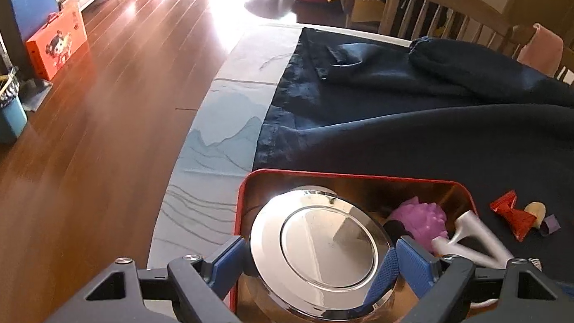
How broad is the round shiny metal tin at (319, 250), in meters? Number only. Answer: 0.061
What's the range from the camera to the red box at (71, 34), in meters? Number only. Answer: 1.369
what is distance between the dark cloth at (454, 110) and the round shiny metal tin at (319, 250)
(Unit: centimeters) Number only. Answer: 26.7
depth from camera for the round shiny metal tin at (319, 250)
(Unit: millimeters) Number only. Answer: 140
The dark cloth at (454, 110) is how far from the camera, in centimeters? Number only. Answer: 33.2
